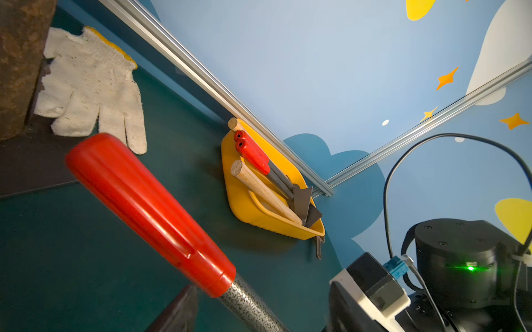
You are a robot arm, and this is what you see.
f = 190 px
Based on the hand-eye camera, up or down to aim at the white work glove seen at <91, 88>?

Move the hand up.

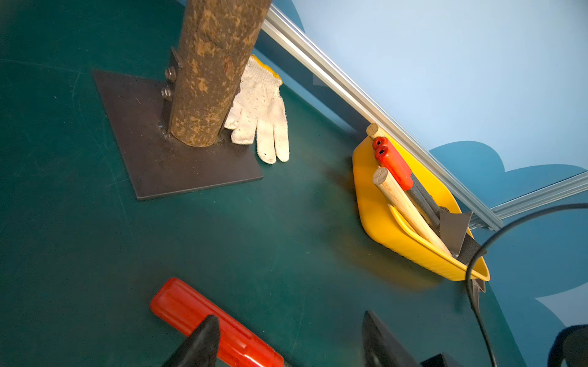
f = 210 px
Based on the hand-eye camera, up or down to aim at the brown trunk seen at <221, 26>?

Move the hand up.

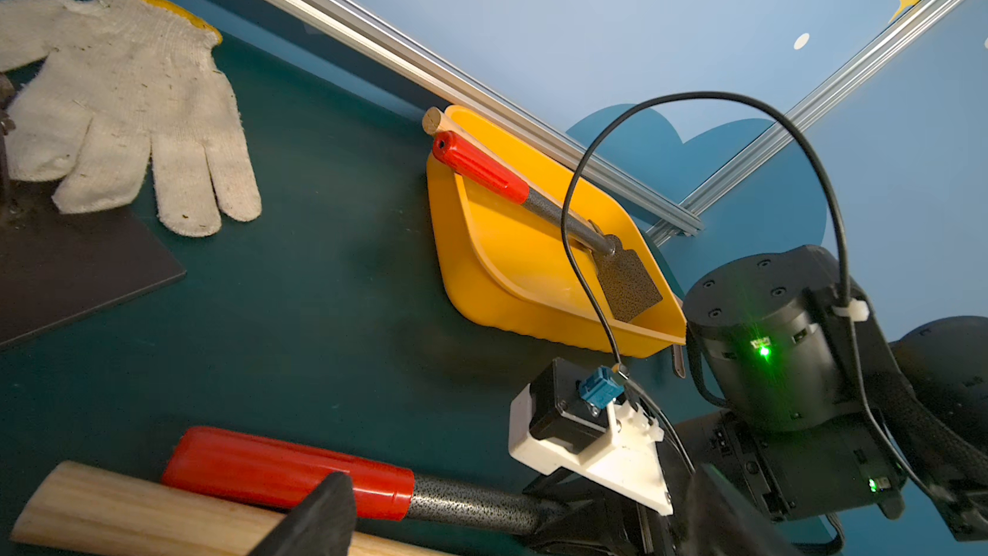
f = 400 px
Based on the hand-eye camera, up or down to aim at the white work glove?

Move the hand up.

